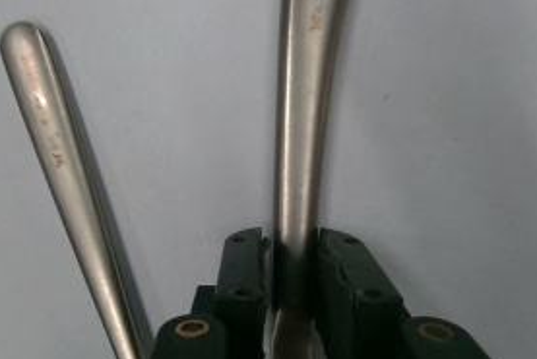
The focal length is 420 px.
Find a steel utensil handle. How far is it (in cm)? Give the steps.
Position in the image: (26, 53)
Endpoints: (56, 205), (95, 192)
Size in the image = √((95 − 56)² + (205 − 192)²) = 41 px
True size ≈ 1.1 cm
Depth = focal length × true size / size in the image = 420 × 1.1 / 41 = 11.3 cm
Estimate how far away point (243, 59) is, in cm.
10.5
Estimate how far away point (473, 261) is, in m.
0.106
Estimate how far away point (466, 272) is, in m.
0.106
